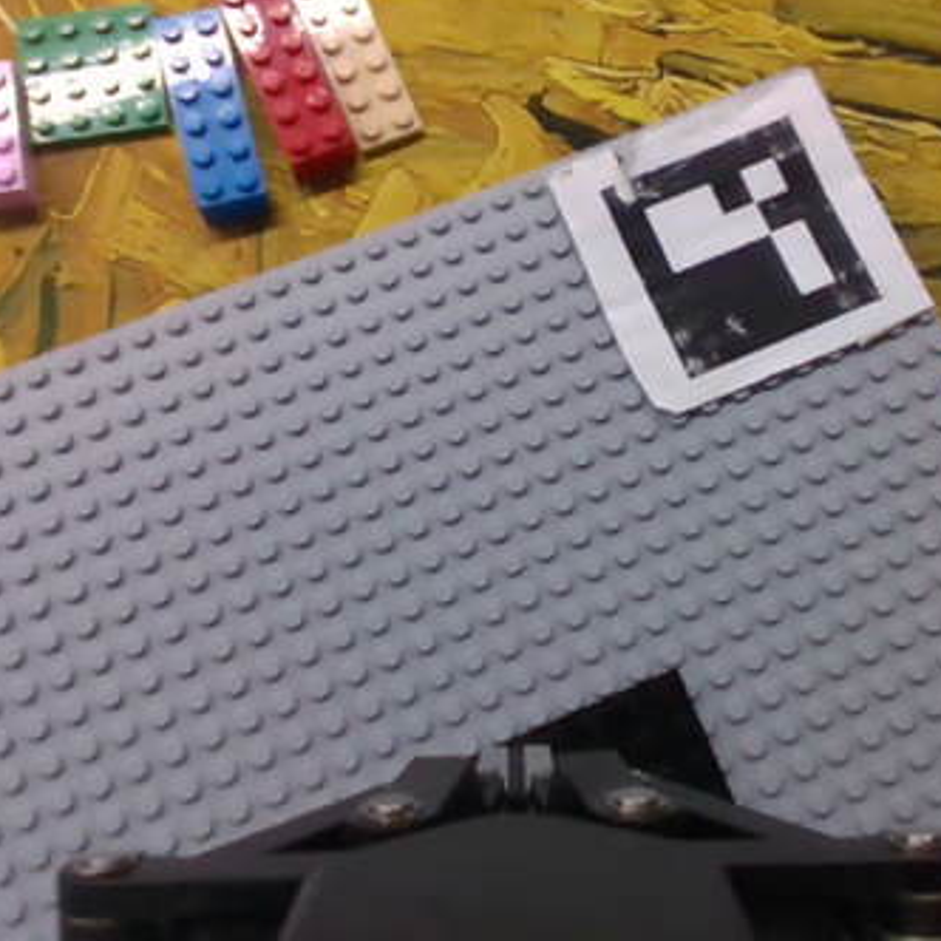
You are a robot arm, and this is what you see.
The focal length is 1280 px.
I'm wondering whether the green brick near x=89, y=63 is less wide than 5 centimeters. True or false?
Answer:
true
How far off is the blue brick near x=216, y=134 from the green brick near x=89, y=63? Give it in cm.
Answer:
3.8 centimeters
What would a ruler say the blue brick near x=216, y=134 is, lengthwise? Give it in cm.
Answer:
5.0 centimeters
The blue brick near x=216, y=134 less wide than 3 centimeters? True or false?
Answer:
true
